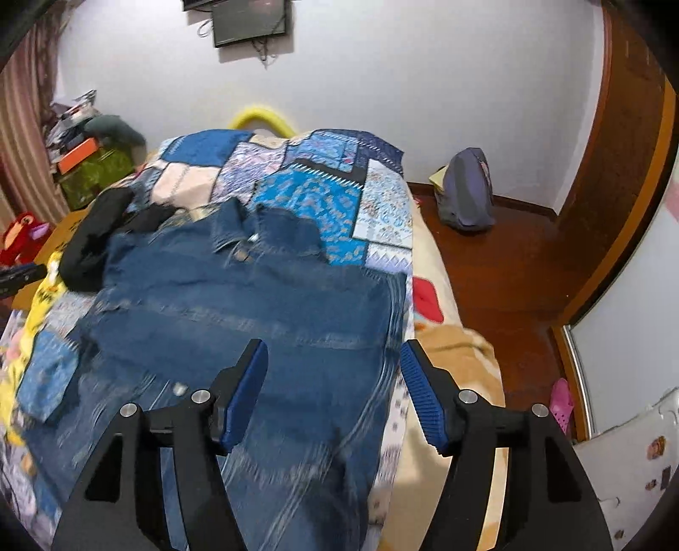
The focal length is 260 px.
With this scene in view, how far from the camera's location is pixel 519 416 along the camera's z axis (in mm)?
61

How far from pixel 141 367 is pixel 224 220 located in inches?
9.76

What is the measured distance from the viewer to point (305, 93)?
1.111 meters

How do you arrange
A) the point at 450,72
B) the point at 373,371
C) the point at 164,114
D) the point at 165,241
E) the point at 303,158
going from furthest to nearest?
the point at 164,114 → the point at 450,72 → the point at 303,158 → the point at 165,241 → the point at 373,371

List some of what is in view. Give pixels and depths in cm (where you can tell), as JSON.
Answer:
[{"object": "pink shoe", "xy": [562, 403]}, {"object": "grey backpack", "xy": [467, 191], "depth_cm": 117.5}, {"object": "denim jacket", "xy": [262, 305], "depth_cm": 30.4}]

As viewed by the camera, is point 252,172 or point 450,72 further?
point 450,72

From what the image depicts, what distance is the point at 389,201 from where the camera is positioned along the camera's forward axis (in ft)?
1.774

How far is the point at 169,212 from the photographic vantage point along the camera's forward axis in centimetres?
49.8

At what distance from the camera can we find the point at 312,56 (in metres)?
0.946

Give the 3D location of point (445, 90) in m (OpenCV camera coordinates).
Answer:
(0.599, -1.000, 1.004)

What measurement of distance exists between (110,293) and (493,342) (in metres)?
1.132

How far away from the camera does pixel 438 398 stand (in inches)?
2.87

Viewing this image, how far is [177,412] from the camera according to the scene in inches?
2.46

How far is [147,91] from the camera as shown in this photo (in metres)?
0.986

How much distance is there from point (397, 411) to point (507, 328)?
90.1 cm

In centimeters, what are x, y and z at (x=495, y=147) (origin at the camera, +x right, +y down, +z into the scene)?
(98.1, -79.7, 119.1)

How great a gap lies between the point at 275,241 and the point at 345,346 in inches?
7.54

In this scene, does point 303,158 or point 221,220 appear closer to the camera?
point 221,220
